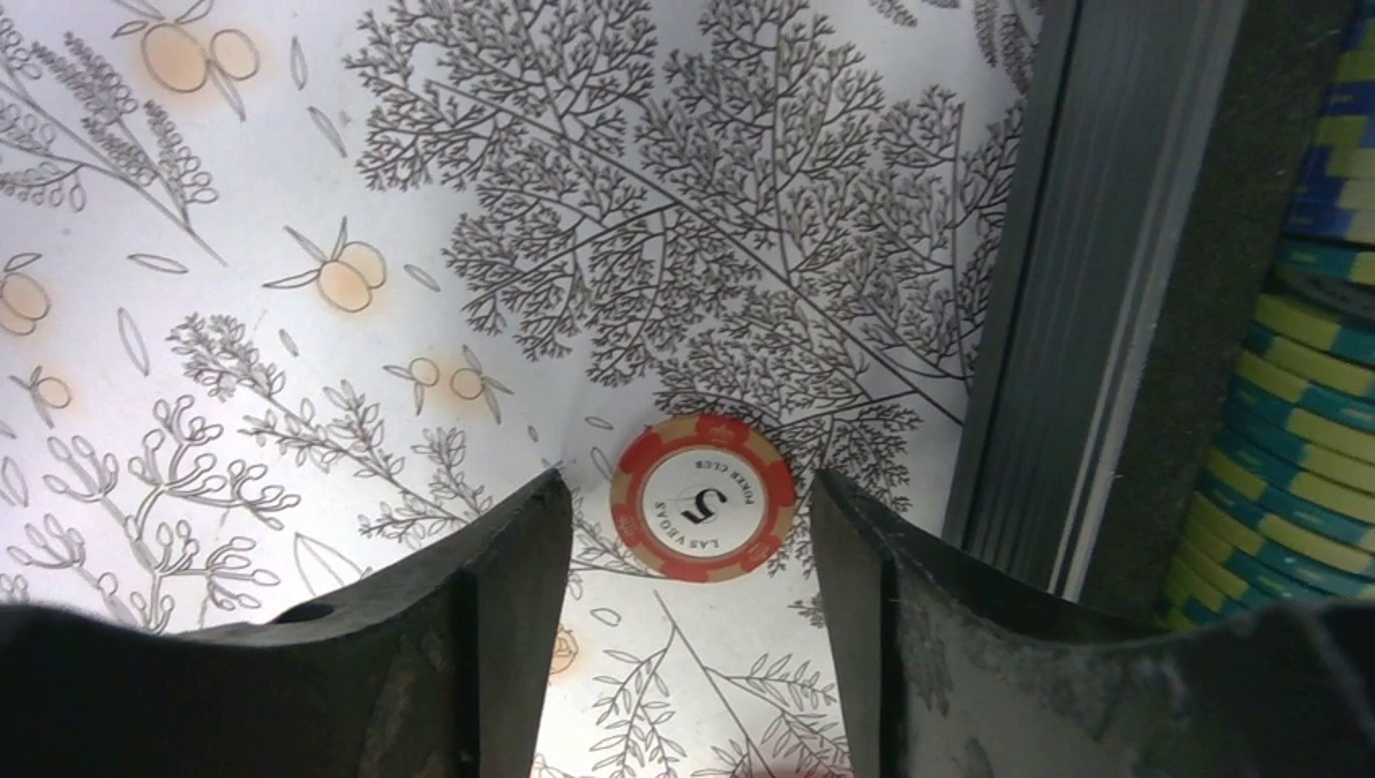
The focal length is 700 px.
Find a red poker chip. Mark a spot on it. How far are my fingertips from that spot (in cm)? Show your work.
Where the fingertips would meet: at (690, 483), depth ≈ 14.9 cm
Red poker chip: at (704, 493), depth ≈ 15.1 cm
Ahead = object depth − fingertip depth = 15.1 − 14.9 = 0.2 cm
Right of the fingertips ≈ 0.3 cm
Down from the fingertips ≈ 0.2 cm
Straight-line distance = √(ahead² + right² + down²) = √(0.2² + 0.3² + 0.2²) = 0.4 cm
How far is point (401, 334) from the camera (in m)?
0.14
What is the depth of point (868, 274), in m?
0.14
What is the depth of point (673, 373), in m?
0.14
